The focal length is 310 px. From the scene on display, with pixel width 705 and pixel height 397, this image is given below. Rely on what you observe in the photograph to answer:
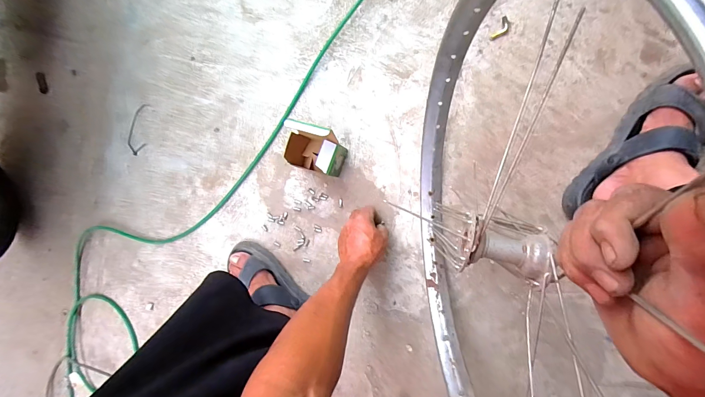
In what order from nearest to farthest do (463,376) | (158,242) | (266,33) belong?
(463,376) → (266,33) → (158,242)

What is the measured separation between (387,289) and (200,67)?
65.3cm

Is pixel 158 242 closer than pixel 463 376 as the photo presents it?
No

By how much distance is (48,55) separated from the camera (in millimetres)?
870

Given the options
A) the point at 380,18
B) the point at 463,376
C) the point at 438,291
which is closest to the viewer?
the point at 463,376

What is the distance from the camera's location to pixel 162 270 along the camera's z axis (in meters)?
0.774

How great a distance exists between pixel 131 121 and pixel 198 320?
62.5cm

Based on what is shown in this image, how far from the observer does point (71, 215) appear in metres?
0.879

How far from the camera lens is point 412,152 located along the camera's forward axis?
0.603 meters

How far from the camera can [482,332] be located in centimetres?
59.9

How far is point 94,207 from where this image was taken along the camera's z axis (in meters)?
0.893

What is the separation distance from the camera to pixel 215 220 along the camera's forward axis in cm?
72.5

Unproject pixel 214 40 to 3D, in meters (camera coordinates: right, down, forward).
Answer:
(-0.315, -0.362, 0.714)

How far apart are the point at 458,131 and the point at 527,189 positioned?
161 mm

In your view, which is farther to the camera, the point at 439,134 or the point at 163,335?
the point at 439,134

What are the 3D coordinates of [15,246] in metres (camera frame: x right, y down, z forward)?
(-0.927, 0.131, 0.858)

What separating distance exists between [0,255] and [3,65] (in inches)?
20.53

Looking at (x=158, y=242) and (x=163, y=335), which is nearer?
(x=163, y=335)

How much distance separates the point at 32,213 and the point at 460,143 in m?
1.144

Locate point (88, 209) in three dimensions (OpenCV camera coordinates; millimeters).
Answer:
(-752, 32, 890)

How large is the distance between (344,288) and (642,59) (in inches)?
24.19

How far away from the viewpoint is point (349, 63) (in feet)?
2.096

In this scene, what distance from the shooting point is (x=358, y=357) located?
2.117ft
